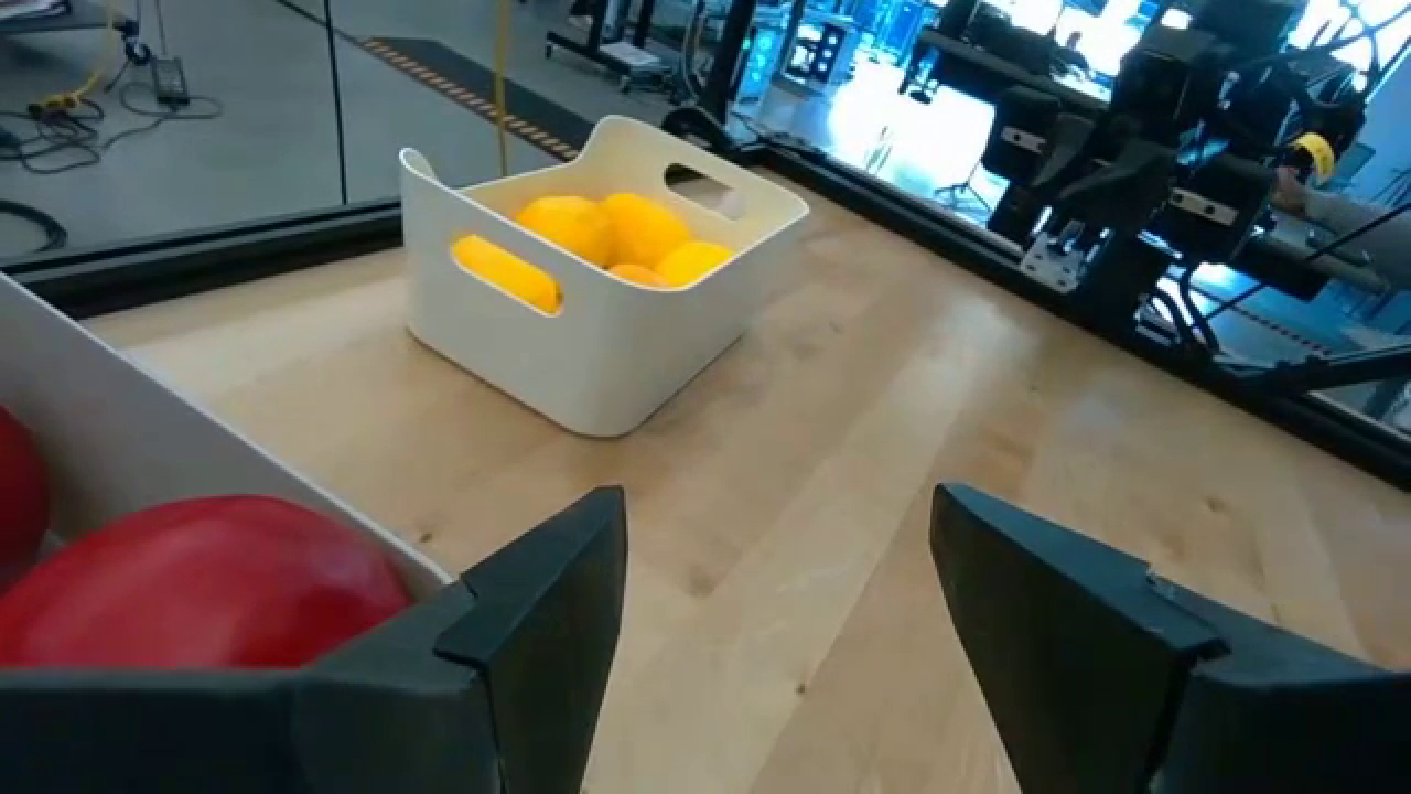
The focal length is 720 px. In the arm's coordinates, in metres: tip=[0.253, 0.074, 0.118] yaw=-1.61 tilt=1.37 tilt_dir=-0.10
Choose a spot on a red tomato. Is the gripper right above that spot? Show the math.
Red tomato: pixel (223, 581)
Where the gripper would land: below the picture
Gap right in the picture ≈ -0.077 m
Gap up in the picture ≈ -0.008 m, ignoring height (the point only appears above the landing spot because of the viewpoint)
Picture right, in the arm's axes = (cos(yaw), sin(yaw)) = (cos(-1.61), sin(-1.61)) = (-0.039, -0.999)
Picture up, in the arm's axes = (-sin(yaw), cos(yaw)) = (0.999, -0.039)
Move = gap right * picture right + gap up * picture up = -0.077 * (-0.039, -0.999) + (-0.008) * (0.999, -0.039) = (-0.005, 0.077) m
Target = tip + move = (0.253, 0.074) + (-0.005, 0.077) = (0.248, 0.151) m
Distance to move = sqrt((-0.005)^2 + 0.077^2) = 0.077 m
Lined up (within 0.02 m)? 0.077 >= 0.02, so no
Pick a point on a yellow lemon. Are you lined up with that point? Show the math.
Yellow lemon: pixel (565, 219)
Where the gripper would land: below the picture
Gap right in the picture ≈ -0.070 m
Gap up in the picture ≈ 0.284 m
Picture right, in the arm's axes = (cos(yaw), sin(yaw)) = (cos(-1.61), sin(-1.61)) = (-0.039, -0.999)
Picture up, in the arm's axes = (-sin(yaw), cos(yaw)) = (0.999, -0.039)
Move = gap right * picture right + gap up * picture up = -0.070 * (-0.039, -0.999) + 0.284 * (0.999, -0.039) = (0.286, 0.059) m
Target = tip + move = (0.253, 0.074) + (0.286, 0.059) = (0.539, 0.133) m
Distance to move = sqrt(0.286^2 + 0.059^2) = 0.292 m
Lined up (within 0.02 m)? 0.292 >= 0.02, so no
